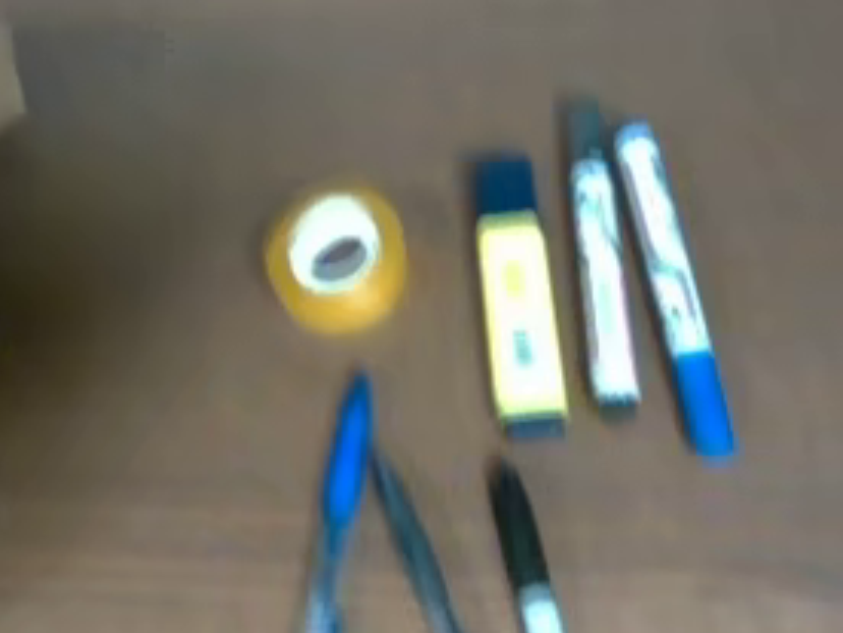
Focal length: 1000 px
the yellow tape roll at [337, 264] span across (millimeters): 53
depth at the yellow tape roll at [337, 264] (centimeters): 39.5
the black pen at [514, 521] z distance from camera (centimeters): 35.5
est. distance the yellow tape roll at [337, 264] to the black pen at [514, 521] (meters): 0.121
